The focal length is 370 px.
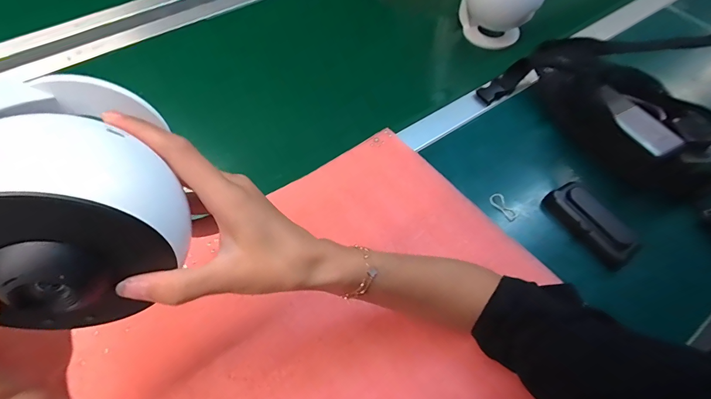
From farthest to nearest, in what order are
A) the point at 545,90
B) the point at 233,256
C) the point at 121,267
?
the point at 545,90
the point at 233,256
the point at 121,267

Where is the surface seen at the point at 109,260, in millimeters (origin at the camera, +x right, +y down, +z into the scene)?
(-117, 29, 175)

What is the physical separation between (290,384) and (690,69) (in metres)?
0.729

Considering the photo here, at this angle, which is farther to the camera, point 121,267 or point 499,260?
point 499,260

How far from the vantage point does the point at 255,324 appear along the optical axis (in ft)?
1.179

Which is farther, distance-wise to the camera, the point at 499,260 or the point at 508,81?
the point at 508,81

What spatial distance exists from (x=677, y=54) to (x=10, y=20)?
1.774 metres

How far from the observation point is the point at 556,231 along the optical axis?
1.415 ft

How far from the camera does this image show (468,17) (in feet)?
2.061

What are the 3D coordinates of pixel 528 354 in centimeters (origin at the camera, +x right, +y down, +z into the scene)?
(13.9, 12.5, 29.6)

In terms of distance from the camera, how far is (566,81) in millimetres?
504

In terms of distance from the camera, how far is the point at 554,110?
505mm

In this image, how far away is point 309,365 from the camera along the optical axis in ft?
1.124

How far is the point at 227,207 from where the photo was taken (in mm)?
210

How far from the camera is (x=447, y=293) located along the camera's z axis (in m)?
0.287

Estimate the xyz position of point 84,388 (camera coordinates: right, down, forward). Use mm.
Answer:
(-244, 171, 331)

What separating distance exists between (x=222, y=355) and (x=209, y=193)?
0.688 feet

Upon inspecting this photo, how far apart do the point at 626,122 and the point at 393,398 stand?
41.4cm

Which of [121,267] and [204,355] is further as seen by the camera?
[204,355]

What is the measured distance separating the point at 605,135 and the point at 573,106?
58mm

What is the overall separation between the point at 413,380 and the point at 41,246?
30.1cm

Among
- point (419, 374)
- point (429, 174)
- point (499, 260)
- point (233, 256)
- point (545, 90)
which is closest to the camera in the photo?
point (233, 256)

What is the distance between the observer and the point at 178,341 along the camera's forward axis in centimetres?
35.8
